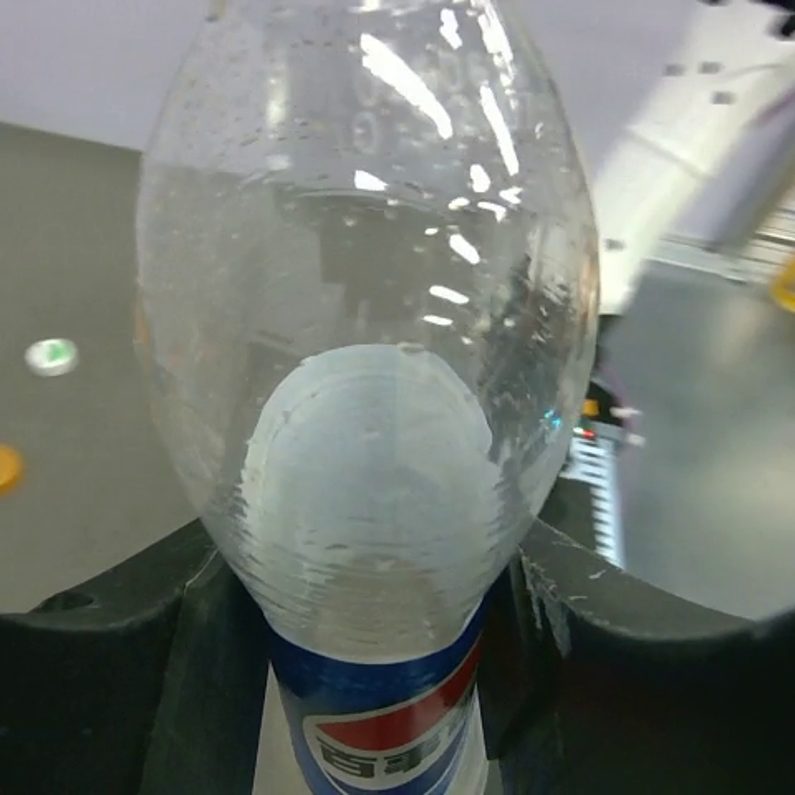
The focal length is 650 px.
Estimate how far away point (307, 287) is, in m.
0.079
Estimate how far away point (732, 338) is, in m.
0.691
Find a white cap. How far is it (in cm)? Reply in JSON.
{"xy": [50, 356], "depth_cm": 54.2}
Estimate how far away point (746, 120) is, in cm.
37.8
